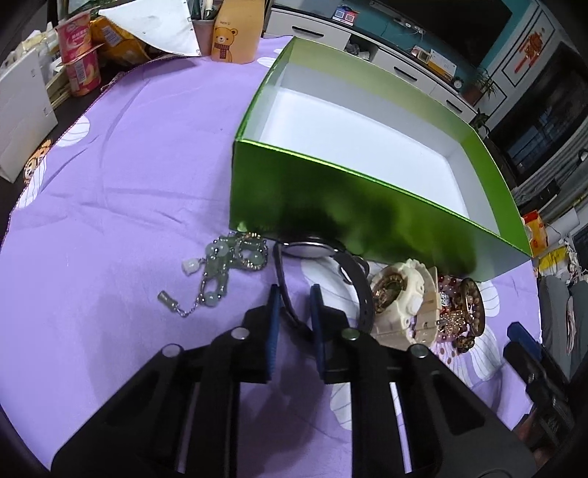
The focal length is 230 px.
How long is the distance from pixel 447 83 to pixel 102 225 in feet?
7.44

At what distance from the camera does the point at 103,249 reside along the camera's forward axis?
10.6cm

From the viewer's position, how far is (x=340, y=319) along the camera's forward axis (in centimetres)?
9.1

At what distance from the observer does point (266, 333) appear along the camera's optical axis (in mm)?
79

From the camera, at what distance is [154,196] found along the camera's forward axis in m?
0.13

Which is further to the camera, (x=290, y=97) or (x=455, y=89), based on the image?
(x=455, y=89)

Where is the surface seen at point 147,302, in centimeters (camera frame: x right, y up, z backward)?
(-8.3, -3.9, -10.5)

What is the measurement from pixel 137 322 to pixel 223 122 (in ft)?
0.57

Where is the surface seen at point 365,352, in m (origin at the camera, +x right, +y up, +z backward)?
(0.025, -0.041, -0.068)

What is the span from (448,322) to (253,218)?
173 mm

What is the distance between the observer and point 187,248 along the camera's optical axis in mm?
126

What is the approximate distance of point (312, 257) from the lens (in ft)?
0.46

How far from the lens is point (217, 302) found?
4.62 inches

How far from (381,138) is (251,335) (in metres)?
0.25

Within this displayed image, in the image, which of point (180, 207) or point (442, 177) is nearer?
point (180, 207)

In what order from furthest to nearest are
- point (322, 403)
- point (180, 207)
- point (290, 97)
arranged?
1. point (290, 97)
2. point (180, 207)
3. point (322, 403)

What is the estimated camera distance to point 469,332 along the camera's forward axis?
142 mm
